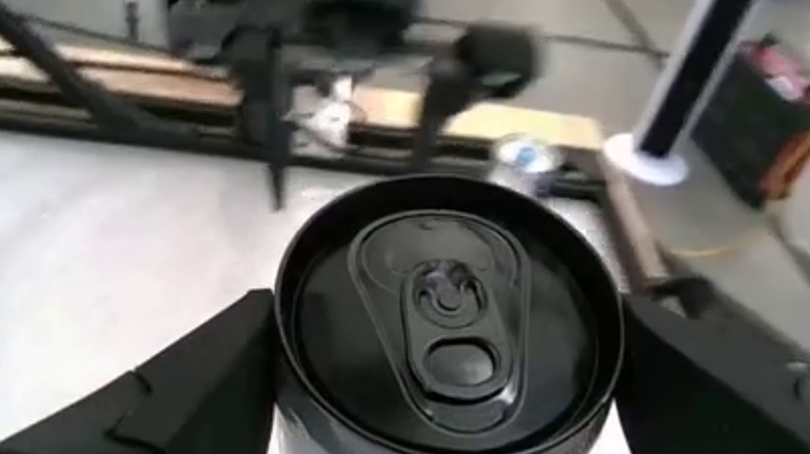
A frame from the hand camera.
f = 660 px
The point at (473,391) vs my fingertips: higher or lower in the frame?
lower

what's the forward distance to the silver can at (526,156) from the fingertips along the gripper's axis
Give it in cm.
40.4 centimeters

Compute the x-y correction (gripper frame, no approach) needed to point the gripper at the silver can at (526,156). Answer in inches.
3.9 inches right, 3.4 inches down

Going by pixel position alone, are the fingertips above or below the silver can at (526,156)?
below

